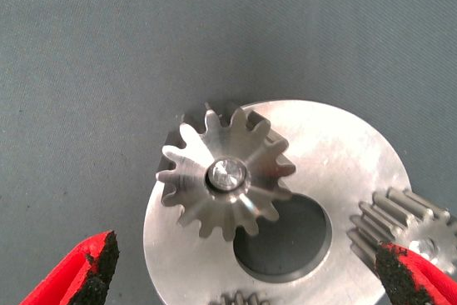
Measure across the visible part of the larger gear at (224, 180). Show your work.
True span ≈ 4.4 cm
Endpoints: (216, 226), (237, 109)
Span in pixels = sqrt((237 - 216)^2 + (226 - 109)^2) = 119 px
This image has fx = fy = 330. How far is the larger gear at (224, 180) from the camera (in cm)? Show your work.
Depth = focal length * true span / span in pixels = 330 * 4.4 / 119 = 12.2 cm
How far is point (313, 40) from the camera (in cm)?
14.5
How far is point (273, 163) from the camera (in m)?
0.117
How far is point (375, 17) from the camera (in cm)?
14.5
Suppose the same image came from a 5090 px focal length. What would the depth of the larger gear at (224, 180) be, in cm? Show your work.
Depth = focal length * true span / span in pixels = 5090 * 4.4 / 119 = 188.2 cm
